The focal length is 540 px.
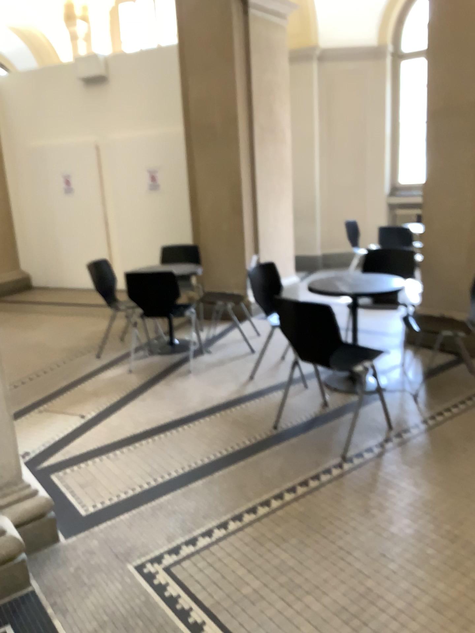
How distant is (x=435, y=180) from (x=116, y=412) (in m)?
3.02

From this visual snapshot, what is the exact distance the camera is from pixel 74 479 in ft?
8.95

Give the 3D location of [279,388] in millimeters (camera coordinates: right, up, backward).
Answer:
(289, -517, -3762)

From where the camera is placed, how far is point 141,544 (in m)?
2.22

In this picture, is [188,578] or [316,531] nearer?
[188,578]

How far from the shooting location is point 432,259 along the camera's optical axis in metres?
4.44

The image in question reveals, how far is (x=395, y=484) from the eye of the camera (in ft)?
8.31

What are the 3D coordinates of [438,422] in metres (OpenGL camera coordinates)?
(1.17, -0.63, -3.13)

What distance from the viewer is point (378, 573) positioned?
1977mm

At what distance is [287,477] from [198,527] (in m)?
0.54

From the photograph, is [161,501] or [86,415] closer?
[161,501]

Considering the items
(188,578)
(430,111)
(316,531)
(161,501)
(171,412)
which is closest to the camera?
(188,578)

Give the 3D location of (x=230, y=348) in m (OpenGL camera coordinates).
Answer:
(-0.07, -0.30, -4.66)

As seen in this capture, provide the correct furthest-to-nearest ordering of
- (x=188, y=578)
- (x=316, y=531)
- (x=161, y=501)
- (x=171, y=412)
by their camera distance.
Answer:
(x=171, y=412), (x=161, y=501), (x=316, y=531), (x=188, y=578)

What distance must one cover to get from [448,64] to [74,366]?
380 centimetres

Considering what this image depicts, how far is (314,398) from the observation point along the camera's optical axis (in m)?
3.54

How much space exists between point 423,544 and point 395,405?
1.33m

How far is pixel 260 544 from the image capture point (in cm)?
217

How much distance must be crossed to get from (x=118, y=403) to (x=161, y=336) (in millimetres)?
1280

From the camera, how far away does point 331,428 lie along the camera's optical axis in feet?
10.3

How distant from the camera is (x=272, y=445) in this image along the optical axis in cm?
296

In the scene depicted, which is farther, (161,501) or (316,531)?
(161,501)

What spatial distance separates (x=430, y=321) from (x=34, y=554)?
255 cm
